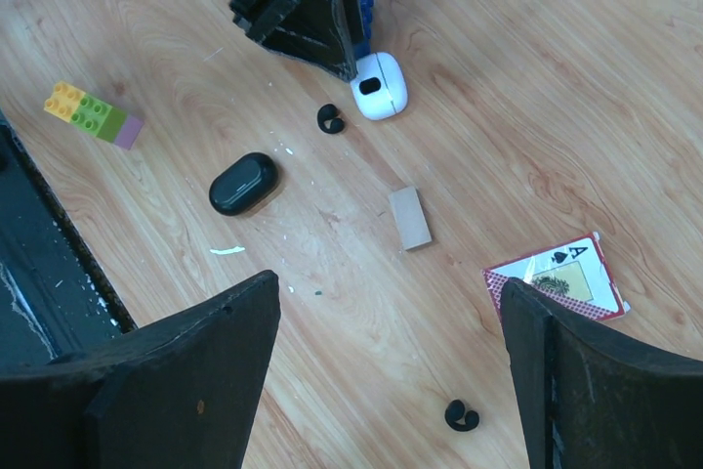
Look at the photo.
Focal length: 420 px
What is the lateral distance, with direction, from the gripper tips to the small wooden block at 410,218? Give it in cm. Round it.
Maybe 1 centimeter right.
What is the lateral distance, with direction, from the gripper tips to the playing card at 557,281? Give it in cm. Round it.
Maybe 12 centimeters right.
What is the lateral distance, with direction, from the gripper tips to the closed black case at 245,182? Give it in cm. Round it.
Maybe 13 centimeters left.
If I'm looking through this camera, how far away is the closed black case at 245,182? Give it in cm. Round it.
The depth is 36 centimeters.
